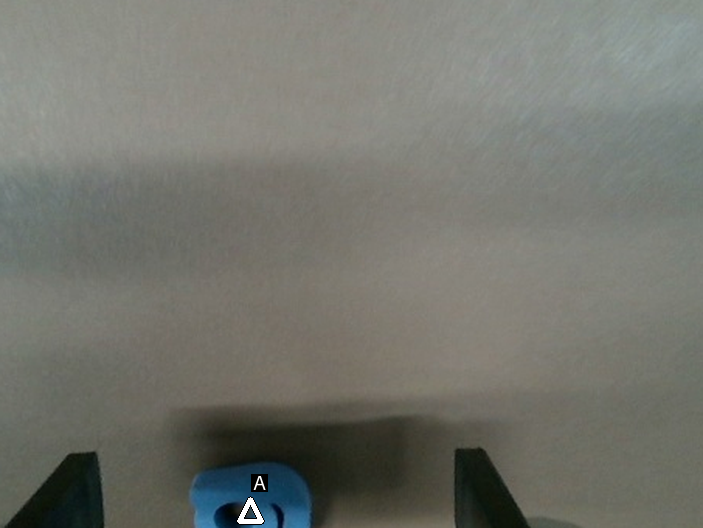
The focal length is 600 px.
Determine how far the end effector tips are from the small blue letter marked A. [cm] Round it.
2 cm.
